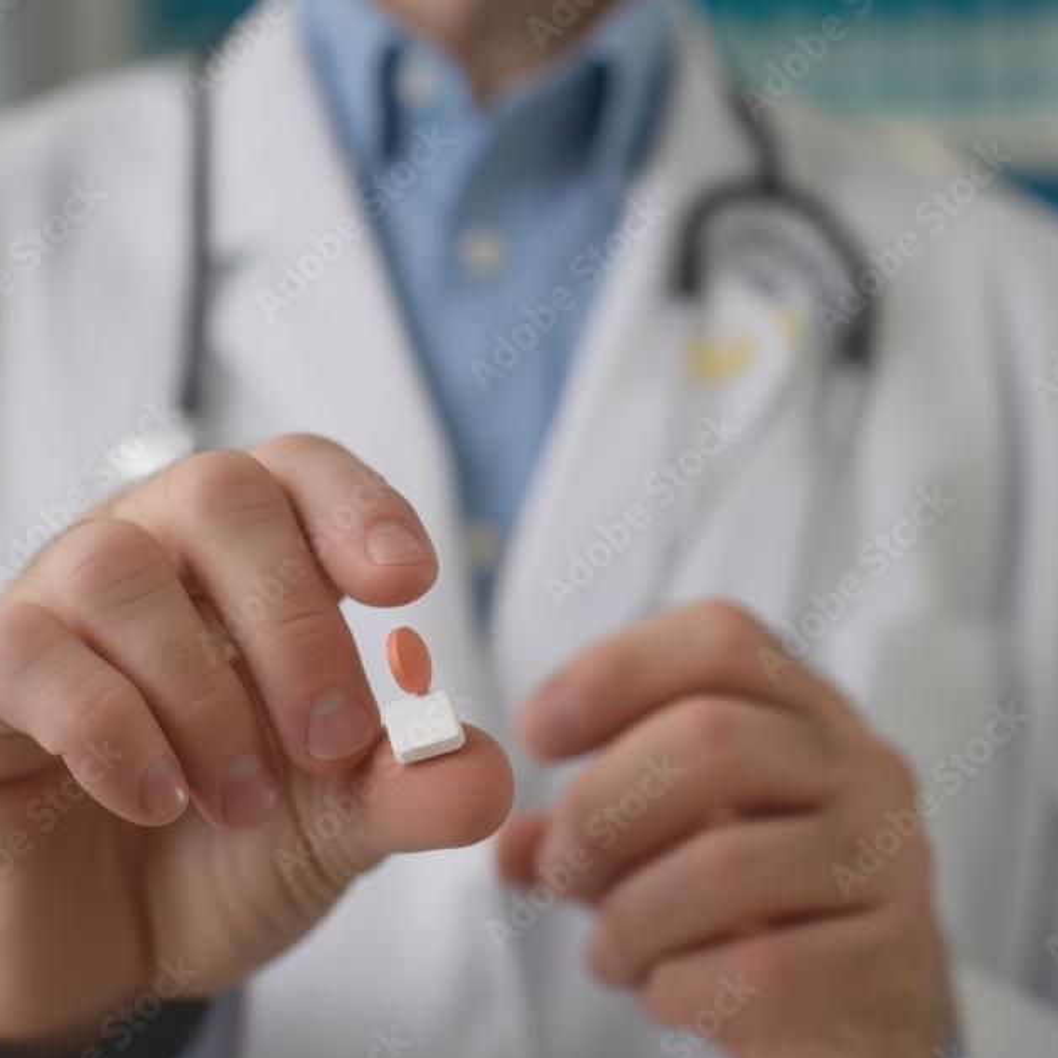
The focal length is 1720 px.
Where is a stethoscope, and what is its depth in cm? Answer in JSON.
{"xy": [681, 287], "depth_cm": 52.4}
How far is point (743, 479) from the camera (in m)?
0.500
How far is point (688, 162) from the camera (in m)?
0.541
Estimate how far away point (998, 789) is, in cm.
49.3
